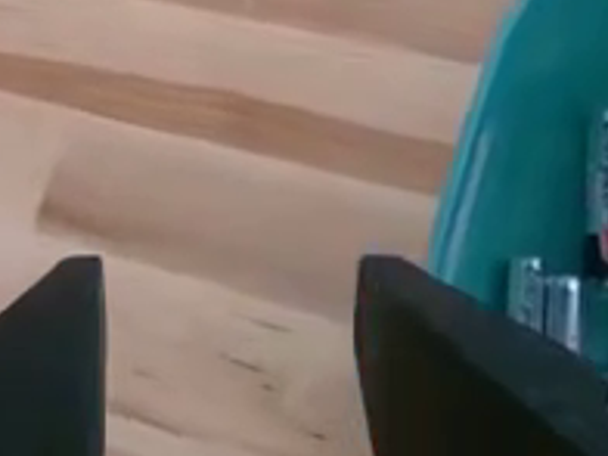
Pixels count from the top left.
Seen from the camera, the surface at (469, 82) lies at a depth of 32 cm.
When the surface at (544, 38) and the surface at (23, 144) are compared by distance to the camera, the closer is the surface at (544, 38).
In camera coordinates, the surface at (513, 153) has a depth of 30 cm.
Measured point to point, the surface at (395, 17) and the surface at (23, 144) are 13 cm apart.
